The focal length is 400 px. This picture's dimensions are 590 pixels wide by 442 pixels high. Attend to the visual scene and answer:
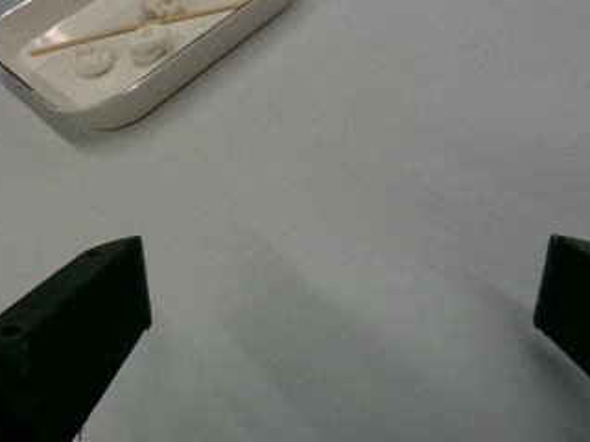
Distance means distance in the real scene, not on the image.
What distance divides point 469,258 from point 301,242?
51 mm

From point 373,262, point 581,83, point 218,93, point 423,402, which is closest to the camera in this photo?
point 423,402

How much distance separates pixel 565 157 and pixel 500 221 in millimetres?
34

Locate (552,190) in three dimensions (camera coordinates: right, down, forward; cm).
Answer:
(8.0, -0.9, 12.2)

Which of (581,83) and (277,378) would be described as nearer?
(277,378)

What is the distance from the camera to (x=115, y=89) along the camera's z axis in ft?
0.662

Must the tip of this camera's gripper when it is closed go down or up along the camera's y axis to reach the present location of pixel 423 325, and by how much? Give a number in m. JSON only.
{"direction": "down", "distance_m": 0.022}

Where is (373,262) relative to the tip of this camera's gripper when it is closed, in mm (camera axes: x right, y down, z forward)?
(12, 6, 8)

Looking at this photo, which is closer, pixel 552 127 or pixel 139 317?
pixel 139 317

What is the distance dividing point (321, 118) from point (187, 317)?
0.301ft

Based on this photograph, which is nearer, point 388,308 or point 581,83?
point 388,308

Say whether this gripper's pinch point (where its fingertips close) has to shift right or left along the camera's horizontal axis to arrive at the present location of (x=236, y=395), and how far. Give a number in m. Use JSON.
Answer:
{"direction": "left", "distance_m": 0.027}

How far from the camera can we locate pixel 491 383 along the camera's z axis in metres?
0.095

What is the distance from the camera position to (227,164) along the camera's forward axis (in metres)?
0.158

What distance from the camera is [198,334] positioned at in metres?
0.119

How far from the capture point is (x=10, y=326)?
0.057m

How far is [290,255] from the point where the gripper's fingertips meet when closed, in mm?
21

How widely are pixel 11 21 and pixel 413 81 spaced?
0.805ft

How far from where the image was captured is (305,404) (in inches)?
4.00

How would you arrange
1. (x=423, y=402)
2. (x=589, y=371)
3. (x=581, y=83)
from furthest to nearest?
1. (x=581, y=83)
2. (x=423, y=402)
3. (x=589, y=371)

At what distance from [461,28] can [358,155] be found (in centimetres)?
8.6

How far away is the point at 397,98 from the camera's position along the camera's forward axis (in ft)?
0.523

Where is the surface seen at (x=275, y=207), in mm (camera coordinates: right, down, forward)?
(-7, -5, 141)

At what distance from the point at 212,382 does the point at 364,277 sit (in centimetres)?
5.2

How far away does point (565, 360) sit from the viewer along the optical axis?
9.5cm

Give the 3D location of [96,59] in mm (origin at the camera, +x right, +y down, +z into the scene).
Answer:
(-103, -84, 209)

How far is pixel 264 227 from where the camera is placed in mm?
137
